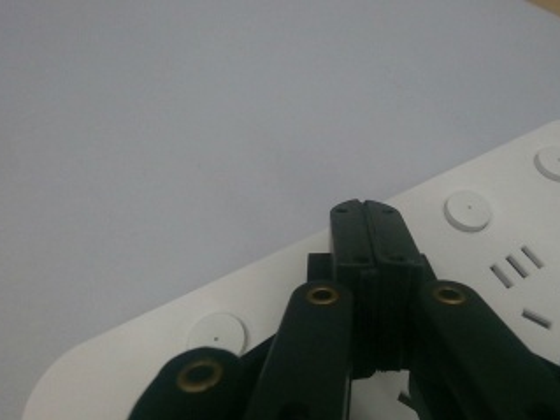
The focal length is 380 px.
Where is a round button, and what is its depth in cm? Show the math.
Position in the image: (467, 213)
Endpoints: (445, 211), (490, 211)
Size in the image = 490 - 445 = 45 px
Physical size ≈ 1.5 cm
Depth = focal length * physical size / size in the image = 380 * 1.5 / 45 = 12.7 cm
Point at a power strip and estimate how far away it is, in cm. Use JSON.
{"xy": [550, 224], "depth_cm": 12.3}
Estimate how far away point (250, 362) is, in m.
0.064
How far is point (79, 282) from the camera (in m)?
0.142
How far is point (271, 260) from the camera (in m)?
0.113
